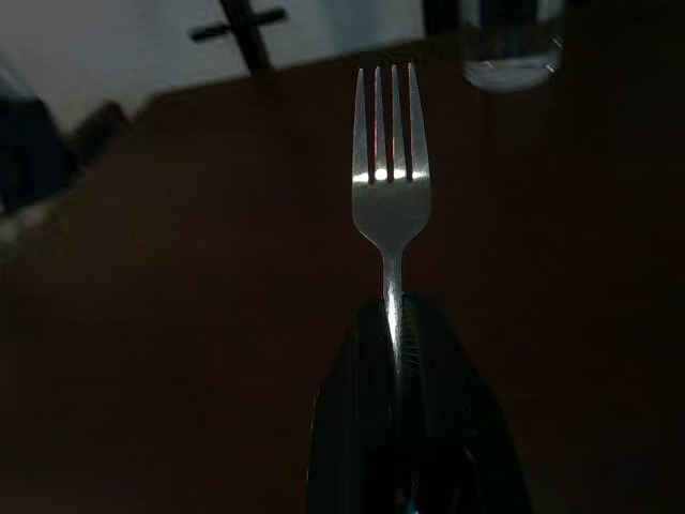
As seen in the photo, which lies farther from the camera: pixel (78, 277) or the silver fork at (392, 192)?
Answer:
pixel (78, 277)
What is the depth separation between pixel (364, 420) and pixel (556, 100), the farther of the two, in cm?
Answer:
~25.1 centimetres
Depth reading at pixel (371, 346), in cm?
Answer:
~8.1 centimetres
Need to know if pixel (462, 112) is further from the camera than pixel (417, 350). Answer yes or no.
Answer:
yes
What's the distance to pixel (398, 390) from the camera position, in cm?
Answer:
~7.2 centimetres
